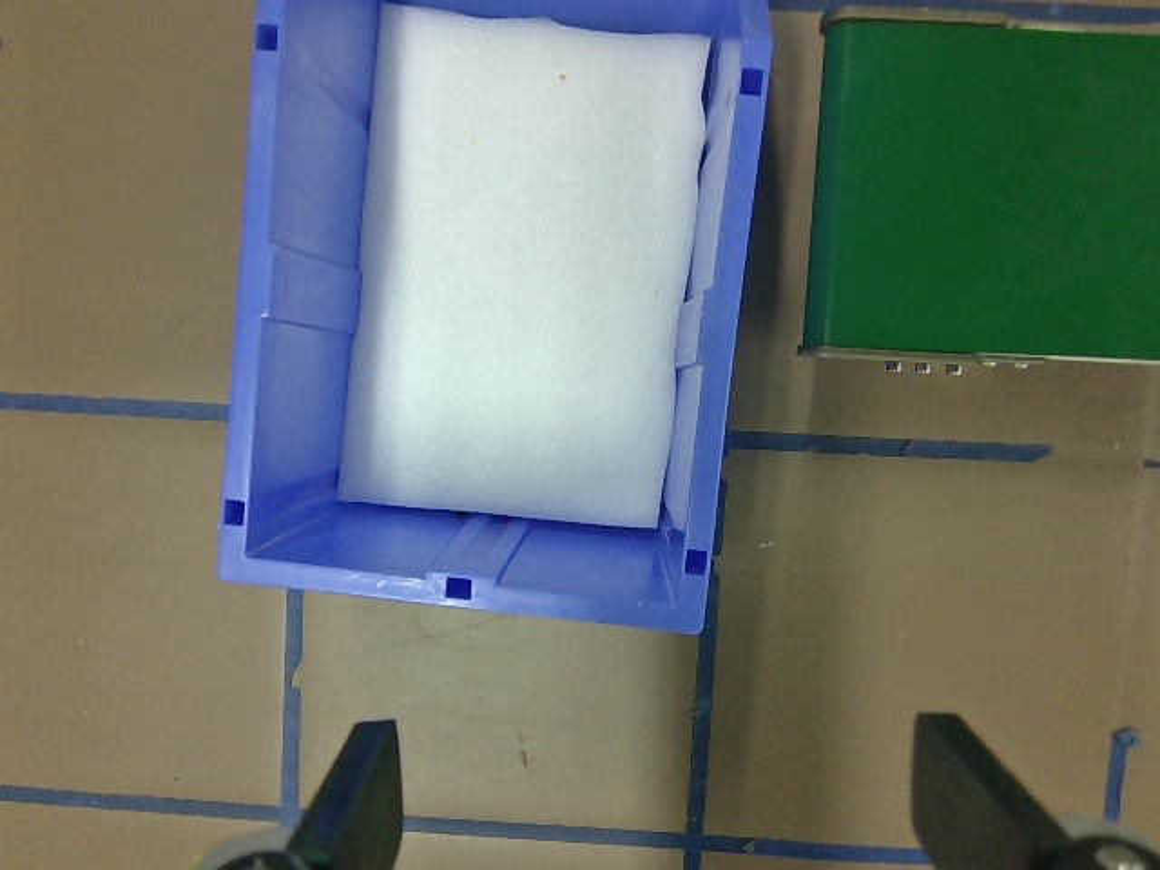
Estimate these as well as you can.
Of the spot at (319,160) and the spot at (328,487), the spot at (319,160) is higher.
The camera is 46.6 centimeters above the table.
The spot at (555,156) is 3.2 centimeters above the table.
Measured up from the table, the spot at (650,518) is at 3.3 centimeters.
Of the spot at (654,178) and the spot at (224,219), the spot at (224,219) is lower.
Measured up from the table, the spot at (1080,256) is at 6.8 centimeters.
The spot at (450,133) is 3.3 centimeters above the table.
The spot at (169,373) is 0.0 centimeters above the table.
